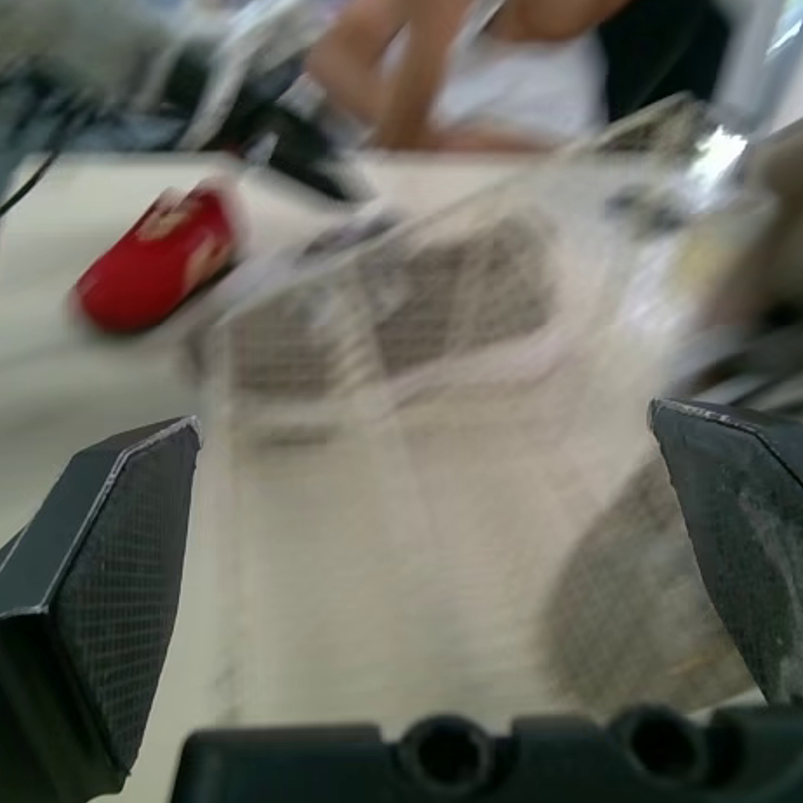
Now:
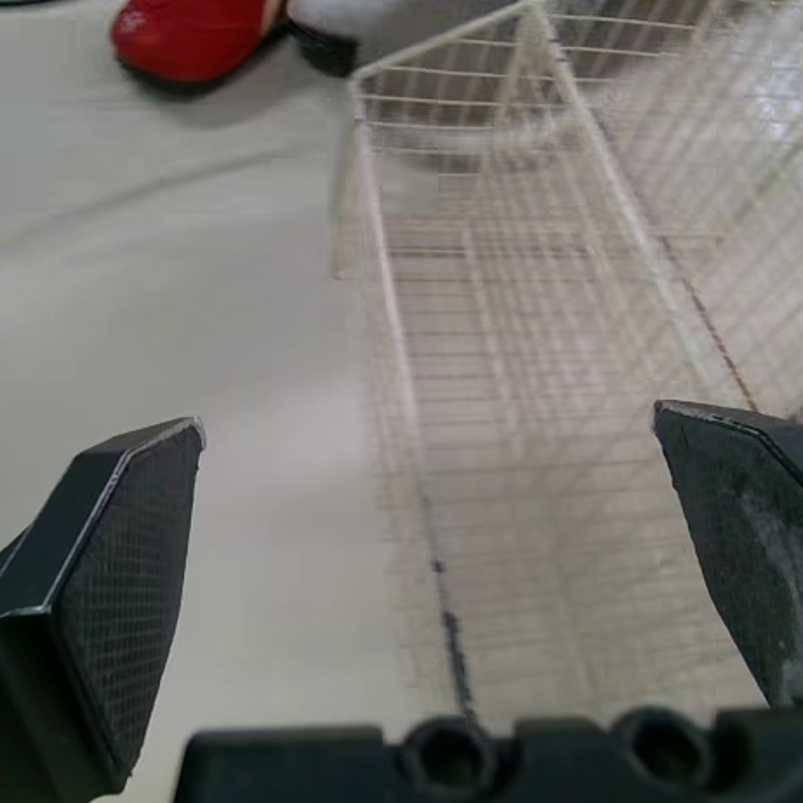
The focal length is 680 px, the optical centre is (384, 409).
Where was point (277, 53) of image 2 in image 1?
[207, 298]
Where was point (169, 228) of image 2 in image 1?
hidden
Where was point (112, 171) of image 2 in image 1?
[63, 399]
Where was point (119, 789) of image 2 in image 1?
on the gripper
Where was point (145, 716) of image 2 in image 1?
on the gripper
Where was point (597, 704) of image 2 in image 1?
out of view
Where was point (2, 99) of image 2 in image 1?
out of view
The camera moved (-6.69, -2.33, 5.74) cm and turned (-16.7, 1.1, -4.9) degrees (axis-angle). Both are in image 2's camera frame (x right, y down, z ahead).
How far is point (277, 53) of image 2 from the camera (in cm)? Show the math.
Match in image 1: (207, 298)
Lens distortion: small
With the camera's turn undone = (207, 298) rotated by (16.7, -1.1, 4.9) degrees = (194, 59)
Parallax in x = 194 - 277 = -83 px
Pixels from centre = 194 - 384 = -190 px
Depth = (focal length * move right - pixels from centre * move ahead) / parallax = (680 * (-6.69) - (-190) * 5.74) / (-83) = (-4549.2 - (-1090.6)) / (-83) = -3458.6 / (-83) = 41.7 cm
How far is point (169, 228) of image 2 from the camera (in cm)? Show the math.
Match in image 1: hidden, so can't triangulate
Estimated depth: about 34.0 cm
